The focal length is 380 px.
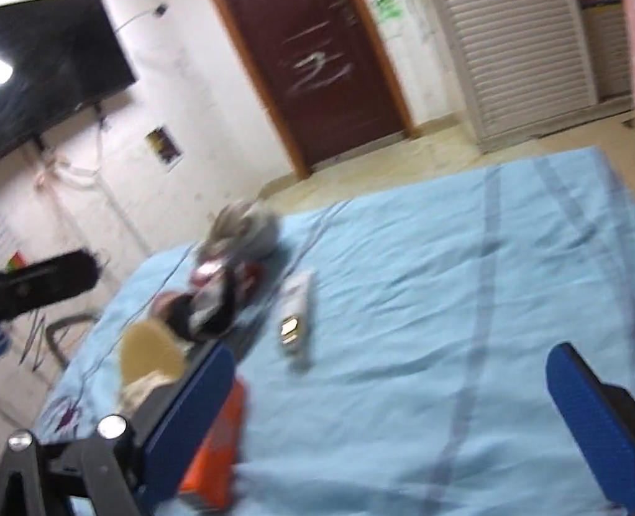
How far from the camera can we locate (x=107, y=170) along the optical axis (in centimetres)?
139.9

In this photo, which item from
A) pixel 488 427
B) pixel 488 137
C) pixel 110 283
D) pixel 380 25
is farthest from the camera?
pixel 380 25

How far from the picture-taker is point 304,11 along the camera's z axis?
211.4 centimetres

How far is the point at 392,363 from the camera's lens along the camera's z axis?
0.664 feet

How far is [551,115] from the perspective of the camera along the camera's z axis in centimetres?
169.5

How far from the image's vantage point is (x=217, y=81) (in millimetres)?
2392

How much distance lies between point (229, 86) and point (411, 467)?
267.5 centimetres

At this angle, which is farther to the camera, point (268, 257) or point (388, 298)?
point (268, 257)

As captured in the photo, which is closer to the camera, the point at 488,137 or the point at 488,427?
the point at 488,427

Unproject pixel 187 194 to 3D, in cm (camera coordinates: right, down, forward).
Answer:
(-69.3, -32.0, 191.8)

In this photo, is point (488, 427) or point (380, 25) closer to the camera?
point (488, 427)

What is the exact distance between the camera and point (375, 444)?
16.8 cm

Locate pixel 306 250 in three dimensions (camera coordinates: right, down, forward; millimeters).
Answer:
(-10, -6, 343)

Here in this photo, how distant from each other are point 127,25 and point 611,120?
272.7 cm

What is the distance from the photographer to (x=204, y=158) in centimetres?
217.8

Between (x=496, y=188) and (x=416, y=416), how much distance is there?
19.9cm

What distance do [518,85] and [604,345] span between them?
77.71 inches

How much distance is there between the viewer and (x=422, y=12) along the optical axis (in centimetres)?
172.8

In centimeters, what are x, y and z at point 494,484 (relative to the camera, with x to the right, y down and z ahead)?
(6.7, 9.4, 12.4)

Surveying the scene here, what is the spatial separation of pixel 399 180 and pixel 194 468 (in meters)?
2.064

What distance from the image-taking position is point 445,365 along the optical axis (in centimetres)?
18.4

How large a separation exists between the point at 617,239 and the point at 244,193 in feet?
8.212

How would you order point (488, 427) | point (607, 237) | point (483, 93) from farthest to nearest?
point (483, 93) → point (607, 237) → point (488, 427)
